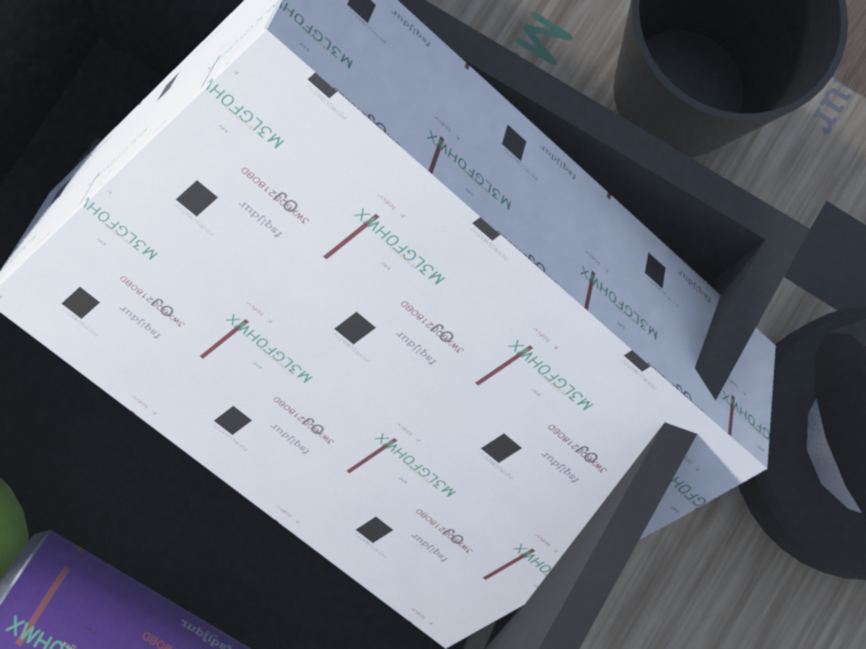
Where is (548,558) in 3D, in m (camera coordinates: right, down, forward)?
(0.040, 0.082, 0.603)

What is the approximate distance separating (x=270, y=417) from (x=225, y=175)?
0.100 metres

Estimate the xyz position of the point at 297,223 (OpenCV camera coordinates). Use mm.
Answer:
(-42, -31, 529)

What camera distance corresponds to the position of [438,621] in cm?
63.7

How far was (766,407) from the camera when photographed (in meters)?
0.576

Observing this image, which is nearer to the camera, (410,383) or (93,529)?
(410,383)

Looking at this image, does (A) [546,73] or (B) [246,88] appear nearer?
(B) [246,88]

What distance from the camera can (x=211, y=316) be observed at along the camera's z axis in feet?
1.841

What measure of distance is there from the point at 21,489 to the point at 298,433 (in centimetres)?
20.3

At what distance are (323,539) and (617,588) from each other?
0.625ft

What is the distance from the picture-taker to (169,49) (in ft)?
2.420

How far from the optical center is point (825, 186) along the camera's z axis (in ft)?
2.648

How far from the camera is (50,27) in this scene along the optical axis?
703 mm

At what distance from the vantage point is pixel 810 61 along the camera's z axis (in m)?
0.736

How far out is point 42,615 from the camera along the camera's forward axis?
0.609 m

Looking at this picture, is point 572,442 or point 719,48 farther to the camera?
point 719,48

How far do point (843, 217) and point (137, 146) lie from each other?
1.303 ft
